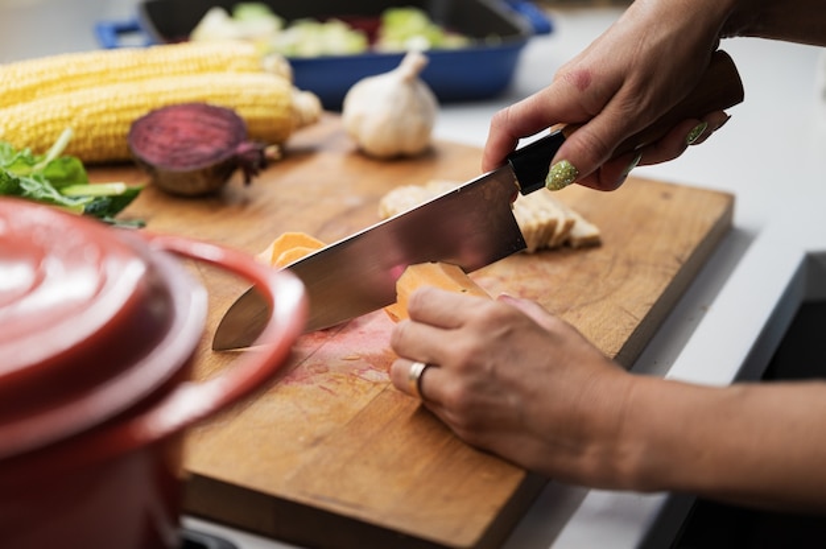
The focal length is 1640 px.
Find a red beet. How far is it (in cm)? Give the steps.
Position in the image: (194, 148)
Edge pixels: (129, 141), (265, 156)
Apparent size = √((265 − 129)² + (156 − 141)²) = 137 px
Actual size ≈ 8.5 cm
Distance = focal length × actual size / apparent size = 1640 × 8.5 / 137 = 101.8 cm
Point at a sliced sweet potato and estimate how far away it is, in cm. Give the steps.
Position in the image: (430, 279)
Edge pixels: (384, 308), (469, 276)
Apparent size = √((469 − 384)² + (308 − 276)²) = 91 px
Actual size ≈ 4.5 cm
Distance = focal length × actual size / apparent size = 1640 × 4.5 / 91 = 81.1 cm
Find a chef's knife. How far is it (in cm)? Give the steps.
Position in the image: (446, 226)
Edge pixels: (213, 345), (739, 79)
Apparent size = √((739 − 213)² + (345 − 79)²) = 589 px
Actual size ≈ 30.3 cm
Distance = focal length × actual size / apparent size = 1640 × 30.3 / 589 = 84.4 cm
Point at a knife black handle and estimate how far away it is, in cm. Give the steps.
Position in the image: (692, 106)
Edge pixels: (515, 172), (742, 82)
Apparent size = √((742 − 515)² + (172 − 82)²) = 244 px
Actual size ≈ 13.1 cm
Distance = focal length × actual size / apparent size = 1640 × 13.1 / 244 = 88.0 cm
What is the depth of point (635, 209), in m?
1.022
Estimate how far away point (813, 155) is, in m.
1.163
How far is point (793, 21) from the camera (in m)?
0.909
